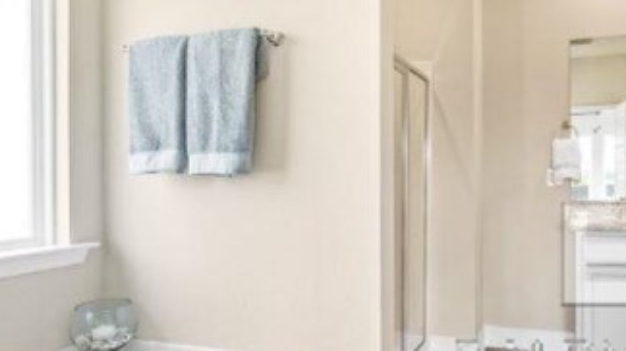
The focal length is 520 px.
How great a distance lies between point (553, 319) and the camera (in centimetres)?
317

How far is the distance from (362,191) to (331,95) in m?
0.34

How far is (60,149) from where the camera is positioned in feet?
6.82

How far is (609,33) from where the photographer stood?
2.95 meters

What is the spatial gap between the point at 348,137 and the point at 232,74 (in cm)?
45

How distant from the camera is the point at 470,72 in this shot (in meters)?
3.09

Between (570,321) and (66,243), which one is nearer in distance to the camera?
(66,243)

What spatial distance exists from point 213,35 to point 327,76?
0.42m

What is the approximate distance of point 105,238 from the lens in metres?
2.20

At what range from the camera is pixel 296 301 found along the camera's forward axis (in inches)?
72.1

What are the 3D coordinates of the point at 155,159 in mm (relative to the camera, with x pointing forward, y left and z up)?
(1975, 531, 61)

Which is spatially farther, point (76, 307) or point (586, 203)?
point (586, 203)

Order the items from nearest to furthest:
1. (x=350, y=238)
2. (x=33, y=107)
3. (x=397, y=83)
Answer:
(x=350, y=238), (x=33, y=107), (x=397, y=83)

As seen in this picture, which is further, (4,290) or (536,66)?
(536,66)

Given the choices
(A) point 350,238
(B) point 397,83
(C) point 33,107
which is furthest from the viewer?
(B) point 397,83

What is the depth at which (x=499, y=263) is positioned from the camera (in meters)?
3.32

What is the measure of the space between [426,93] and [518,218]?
103 centimetres

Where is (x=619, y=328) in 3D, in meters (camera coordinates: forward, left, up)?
(2.52, -1.60, -0.81)

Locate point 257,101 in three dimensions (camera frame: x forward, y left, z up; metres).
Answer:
(1.86, 0.17, 0.26)

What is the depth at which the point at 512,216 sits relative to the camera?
3.28 m

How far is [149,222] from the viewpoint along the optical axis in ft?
6.90

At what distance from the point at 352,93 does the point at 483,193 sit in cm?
197

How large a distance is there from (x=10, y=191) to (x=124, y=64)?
583 millimetres
